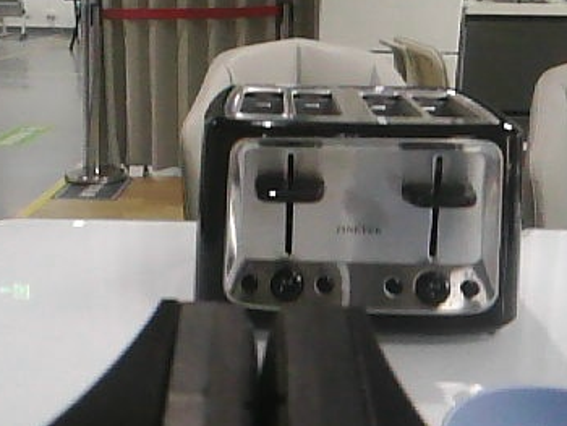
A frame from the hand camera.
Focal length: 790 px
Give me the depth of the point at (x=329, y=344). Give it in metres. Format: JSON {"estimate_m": 0.105}
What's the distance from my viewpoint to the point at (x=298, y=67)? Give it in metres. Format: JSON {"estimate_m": 1.572}
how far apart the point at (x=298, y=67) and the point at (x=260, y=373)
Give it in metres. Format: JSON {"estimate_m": 1.501}
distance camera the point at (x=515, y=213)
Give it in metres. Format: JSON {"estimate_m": 0.632}
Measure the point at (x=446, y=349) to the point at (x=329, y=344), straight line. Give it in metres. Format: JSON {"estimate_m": 0.561}
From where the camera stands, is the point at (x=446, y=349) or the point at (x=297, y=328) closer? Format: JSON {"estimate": "point at (x=297, y=328)"}
